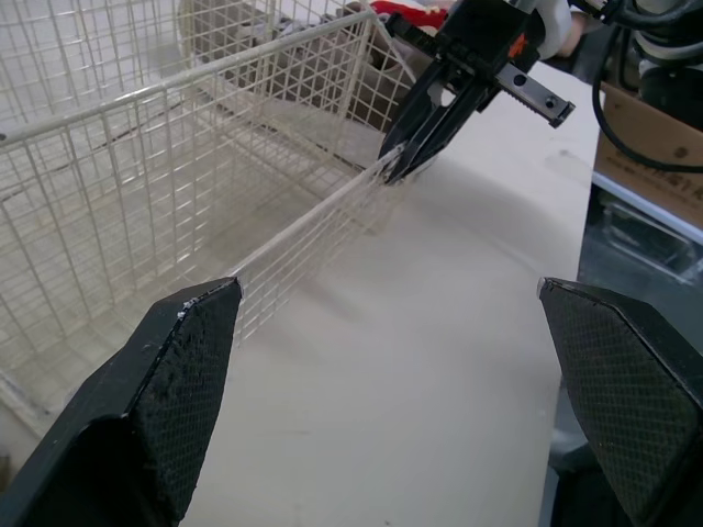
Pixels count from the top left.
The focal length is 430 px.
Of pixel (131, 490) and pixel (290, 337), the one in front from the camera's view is pixel (131, 490).
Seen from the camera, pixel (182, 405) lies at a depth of 0.068 m.
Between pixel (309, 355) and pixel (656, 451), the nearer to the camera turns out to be pixel (656, 451).
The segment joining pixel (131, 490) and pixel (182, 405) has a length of 0.013 m.
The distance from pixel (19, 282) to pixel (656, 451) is 0.294 m.
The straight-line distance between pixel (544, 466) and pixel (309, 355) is 0.160 m.
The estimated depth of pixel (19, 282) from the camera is 0.242 m.
